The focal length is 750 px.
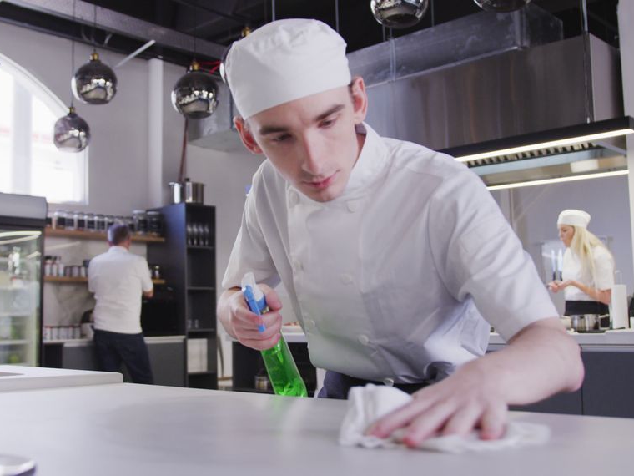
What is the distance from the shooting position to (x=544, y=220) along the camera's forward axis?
6.44 meters

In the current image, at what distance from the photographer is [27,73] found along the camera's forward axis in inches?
261

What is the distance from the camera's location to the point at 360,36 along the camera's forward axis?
22.2 feet

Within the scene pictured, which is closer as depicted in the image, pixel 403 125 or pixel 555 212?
pixel 403 125

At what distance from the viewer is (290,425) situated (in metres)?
0.88

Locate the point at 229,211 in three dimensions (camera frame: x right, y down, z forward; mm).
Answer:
(-953, -287, 8200)

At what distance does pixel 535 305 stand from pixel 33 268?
5619 millimetres

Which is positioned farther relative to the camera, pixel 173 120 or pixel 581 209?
pixel 173 120

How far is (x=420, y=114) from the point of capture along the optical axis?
17.2 feet

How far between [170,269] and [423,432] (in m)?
6.64

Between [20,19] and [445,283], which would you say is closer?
[445,283]

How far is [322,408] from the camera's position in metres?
1.03

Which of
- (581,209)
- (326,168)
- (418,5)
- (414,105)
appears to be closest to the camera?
(326,168)

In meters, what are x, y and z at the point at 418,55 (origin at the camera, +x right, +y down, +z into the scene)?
(0.73, -1.31, 5.43)

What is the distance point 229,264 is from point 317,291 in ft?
1.11

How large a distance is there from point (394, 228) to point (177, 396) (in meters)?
0.48

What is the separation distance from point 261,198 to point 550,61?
3.61 m

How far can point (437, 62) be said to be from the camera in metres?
5.31

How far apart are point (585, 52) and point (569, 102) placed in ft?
1.03

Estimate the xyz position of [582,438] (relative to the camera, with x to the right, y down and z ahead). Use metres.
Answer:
(0.26, 0.20, 0.75)

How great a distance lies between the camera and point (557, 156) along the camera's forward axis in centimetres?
486

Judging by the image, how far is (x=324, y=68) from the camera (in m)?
1.29

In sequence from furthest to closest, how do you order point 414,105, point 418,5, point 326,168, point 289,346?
point 414,105
point 289,346
point 418,5
point 326,168
